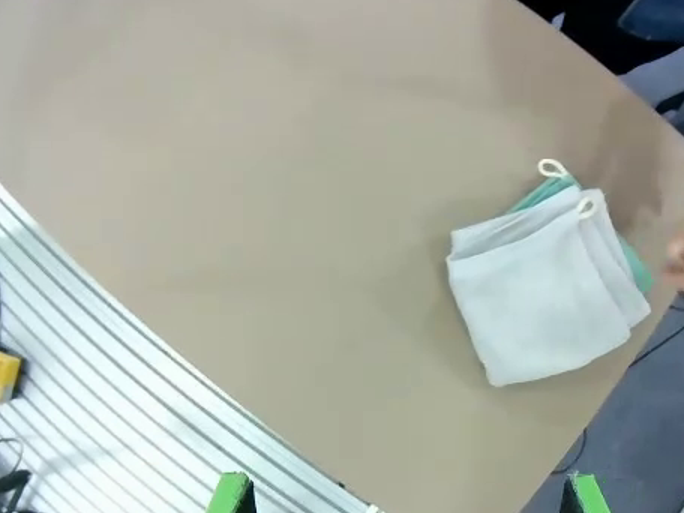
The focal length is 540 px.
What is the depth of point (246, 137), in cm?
57.5
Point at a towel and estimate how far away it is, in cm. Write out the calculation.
Position in the image: (549, 299)
Edges: (513, 209), (577, 366)
Size in the image = sqrt((577 - 513)^2 + (366 - 209)^2) = 170 px
Real size: about 18.0 cm
Depth = focal length * real size / size in the image = 540 * 18.0 / 170 = 57.2 cm
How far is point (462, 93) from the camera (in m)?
0.596
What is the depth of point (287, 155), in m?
0.579
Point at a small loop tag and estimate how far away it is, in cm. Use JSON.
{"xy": [549, 168], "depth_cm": 60.6}
